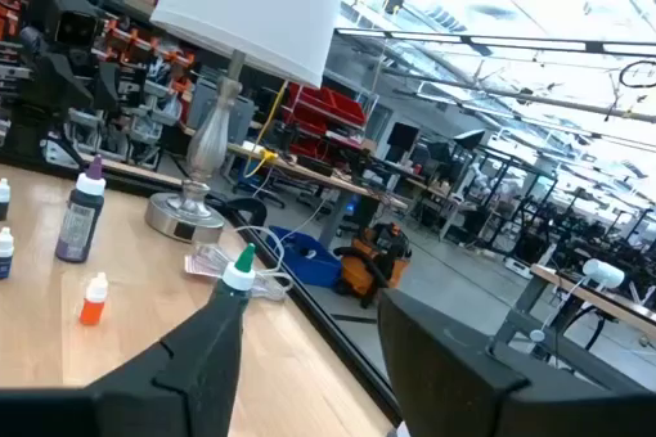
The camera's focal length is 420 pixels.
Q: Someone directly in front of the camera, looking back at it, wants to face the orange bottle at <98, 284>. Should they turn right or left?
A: Right
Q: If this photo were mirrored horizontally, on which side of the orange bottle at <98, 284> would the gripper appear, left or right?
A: Left
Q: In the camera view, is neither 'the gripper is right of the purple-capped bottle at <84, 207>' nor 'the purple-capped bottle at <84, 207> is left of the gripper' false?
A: Yes
